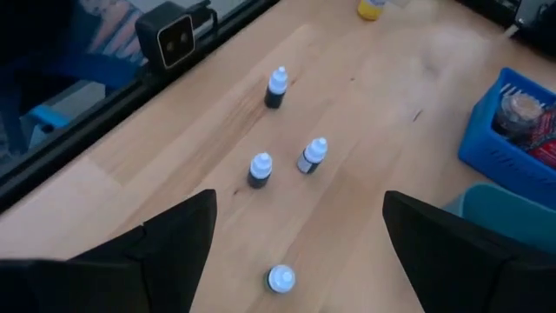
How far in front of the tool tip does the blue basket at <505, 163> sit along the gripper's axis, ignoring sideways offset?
162 mm
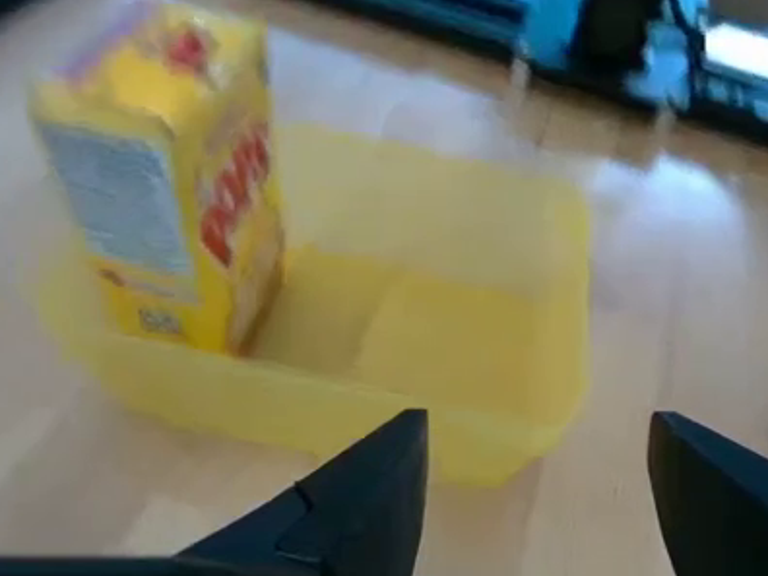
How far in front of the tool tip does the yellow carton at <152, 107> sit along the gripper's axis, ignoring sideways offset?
82 mm
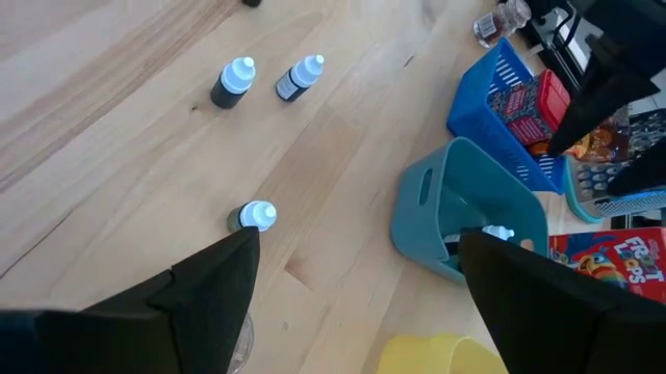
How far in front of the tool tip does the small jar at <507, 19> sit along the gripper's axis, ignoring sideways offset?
373 mm
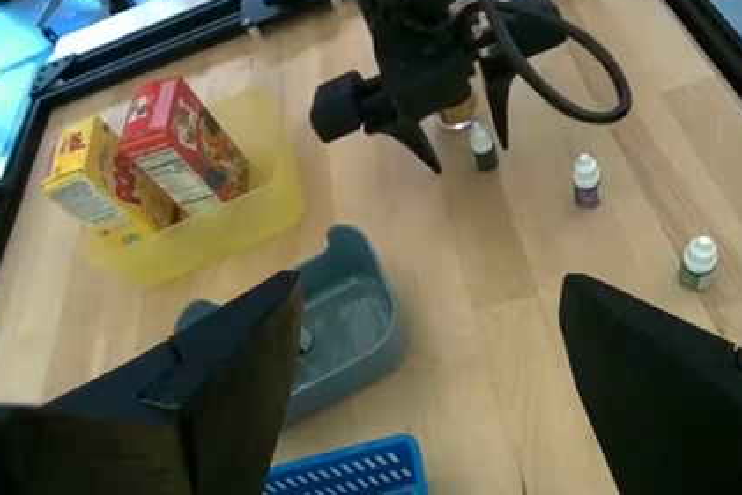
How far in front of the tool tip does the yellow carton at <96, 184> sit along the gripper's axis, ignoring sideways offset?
324 mm
